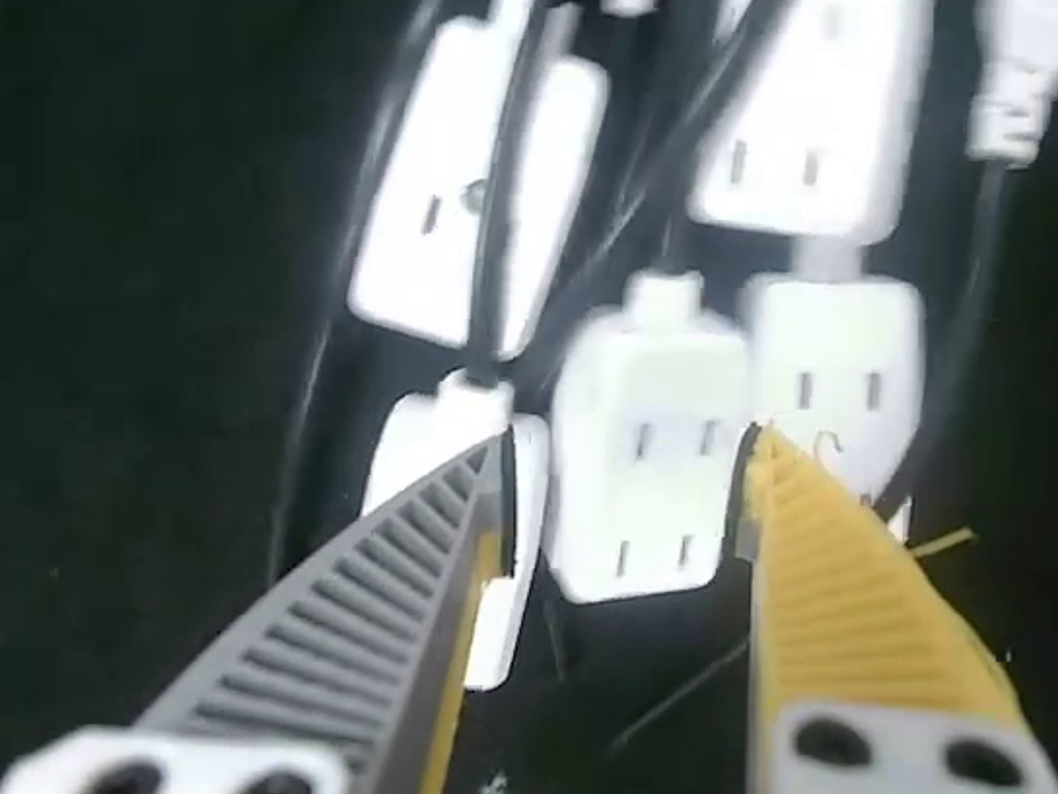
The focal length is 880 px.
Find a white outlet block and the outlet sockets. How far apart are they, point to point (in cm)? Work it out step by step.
White outlet block: pixel (652, 469), depth ~ 14.0 cm
Outlet sockets: pixel (817, 100), depth ~ 13.9 cm
Offset in the image plane ~ 6.4 cm
Depth offset = 14.0 - 13.9 = 0.1 cm
Total distance = sqrt(offset in the image plane**2 + depth offset**2) = sqrt(6.4**2 + 0.1**2) = 6.4 cm
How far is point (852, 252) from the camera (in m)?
0.152
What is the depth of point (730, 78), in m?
0.138
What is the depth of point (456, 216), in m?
0.144
